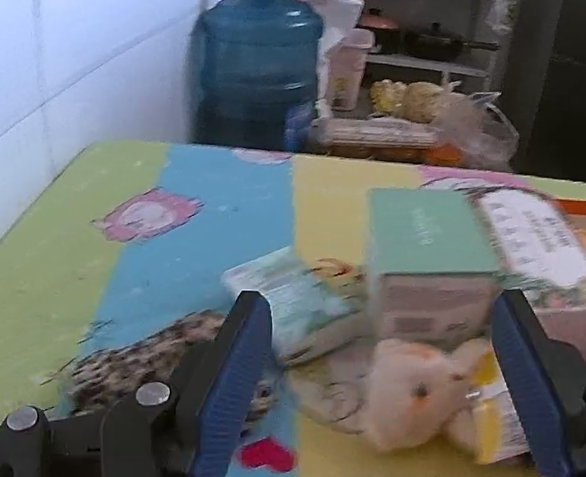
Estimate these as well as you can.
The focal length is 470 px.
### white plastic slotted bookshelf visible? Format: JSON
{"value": false}

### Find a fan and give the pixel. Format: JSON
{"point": null}

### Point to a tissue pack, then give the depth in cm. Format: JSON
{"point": [299, 309], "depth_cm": 25.6}

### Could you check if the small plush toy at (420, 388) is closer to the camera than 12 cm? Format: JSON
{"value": false}

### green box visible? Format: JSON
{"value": true}

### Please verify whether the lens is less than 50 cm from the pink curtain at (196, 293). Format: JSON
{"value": null}

